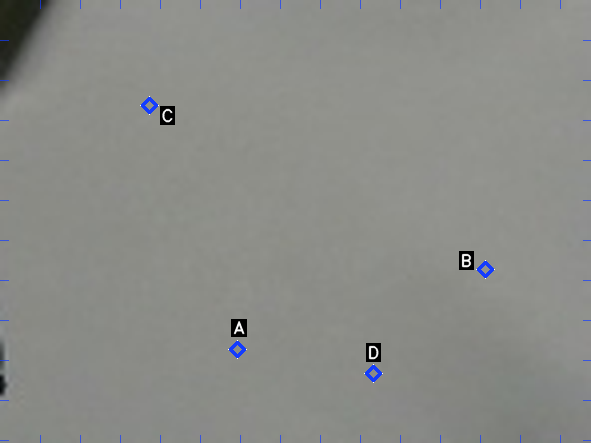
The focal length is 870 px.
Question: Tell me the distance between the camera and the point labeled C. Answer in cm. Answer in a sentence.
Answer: The picture puts the point labeled C at a depth of 27.6 cm.

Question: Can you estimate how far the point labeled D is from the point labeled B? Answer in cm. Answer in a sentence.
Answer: In the real scene, the point labeled B and the point labeled D are separated by 3.5 cm, point to point.

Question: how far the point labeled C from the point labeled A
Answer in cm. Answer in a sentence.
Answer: Going straight from the point labeled C to the point labeled A covers 10.3 cm.

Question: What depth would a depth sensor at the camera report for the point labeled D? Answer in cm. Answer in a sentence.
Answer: In camera coordinates, the point labeled D has a depth of 18.6 cm.

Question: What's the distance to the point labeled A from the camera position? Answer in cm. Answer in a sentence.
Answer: From where the picture was taken, the point labeled A is about 20.2 cm away.

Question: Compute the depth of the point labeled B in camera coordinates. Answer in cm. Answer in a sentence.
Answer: The distance from the camera to the point labeled B is 19.5 cm.

